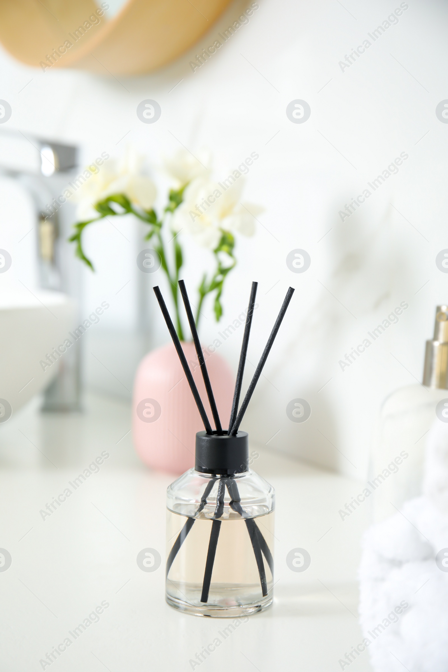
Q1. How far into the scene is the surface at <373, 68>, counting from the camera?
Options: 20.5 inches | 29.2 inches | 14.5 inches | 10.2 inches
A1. 29.2 inches

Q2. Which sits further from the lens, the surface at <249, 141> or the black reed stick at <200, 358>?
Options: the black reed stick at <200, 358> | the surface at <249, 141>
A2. the surface at <249, 141>

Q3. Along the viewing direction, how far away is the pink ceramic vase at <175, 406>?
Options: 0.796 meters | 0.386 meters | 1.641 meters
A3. 0.796 meters

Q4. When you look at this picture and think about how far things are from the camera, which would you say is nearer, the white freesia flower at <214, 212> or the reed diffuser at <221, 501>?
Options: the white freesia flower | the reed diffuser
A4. the reed diffuser

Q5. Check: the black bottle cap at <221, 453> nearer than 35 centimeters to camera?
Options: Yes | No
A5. No

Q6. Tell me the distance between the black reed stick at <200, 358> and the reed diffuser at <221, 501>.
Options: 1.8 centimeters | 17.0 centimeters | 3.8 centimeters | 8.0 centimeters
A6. 8.0 centimeters

